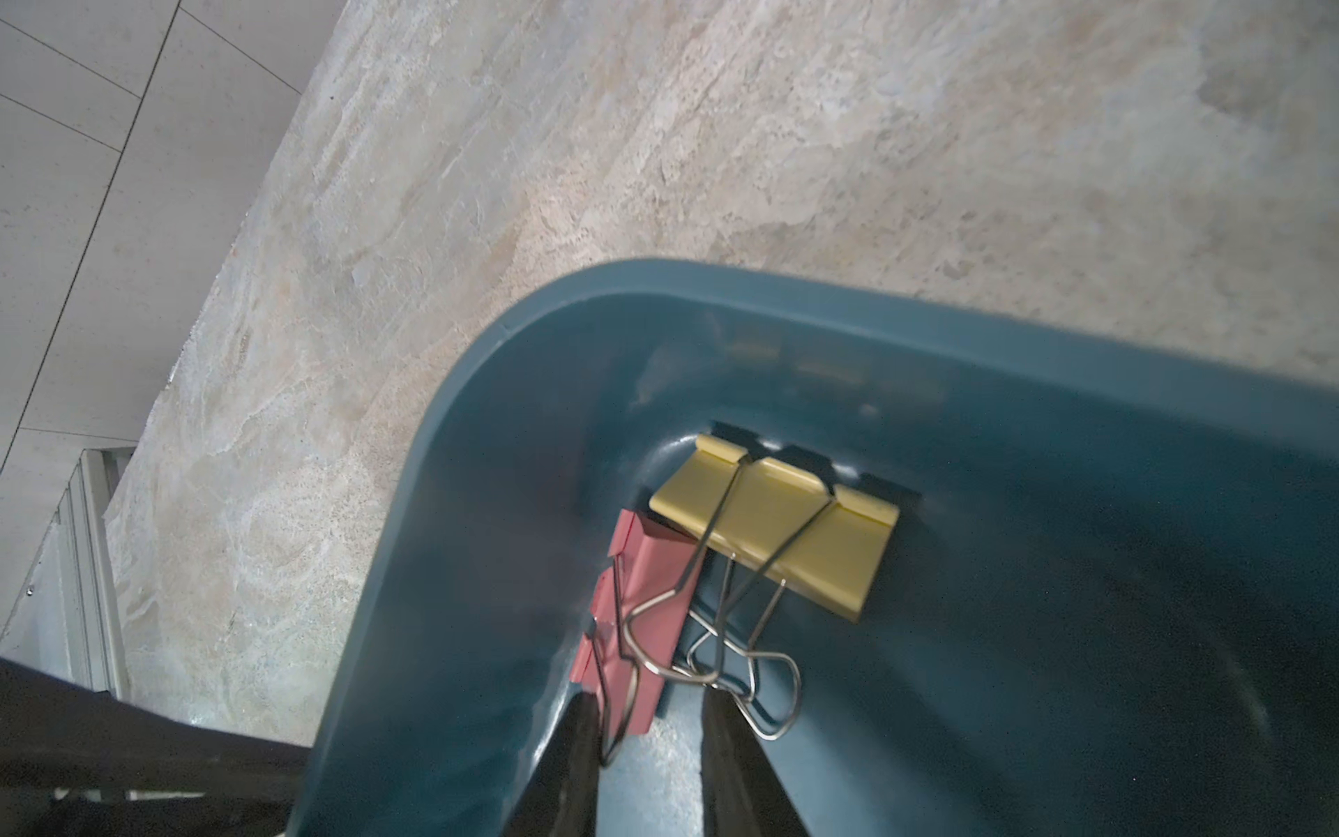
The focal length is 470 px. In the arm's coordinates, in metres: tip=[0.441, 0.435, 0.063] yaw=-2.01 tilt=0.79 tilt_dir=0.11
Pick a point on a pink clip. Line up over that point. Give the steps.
Pink clip: at (642, 602)
Where the gripper would land: (709, 673)
Gap right in the picture ≈ -0.012 m
Gap up in the picture ≈ 0.018 m
Picture right, in the arm's axes = (cos(yaw), sin(yaw)) = (cos(-2.01), sin(-2.01)) = (-0.425, -0.905)
Picture up, in the arm's axes = (-sin(yaw), cos(yaw)) = (0.905, -0.425)
Move = gap right * picture right + gap up * picture up = -0.012 * (-0.425, -0.905) + 0.018 * (0.905, -0.425) = (0.021, 0.003) m
Target = tip + move = (0.441, 0.435) + (0.021, 0.003) = (0.462, 0.438) m
Length of the move = sqrt(0.021^2 + 0.003^2) = 0.021 m
Lined up to begin with (within 0.02 m)? 0.021 >= 0.02, so no
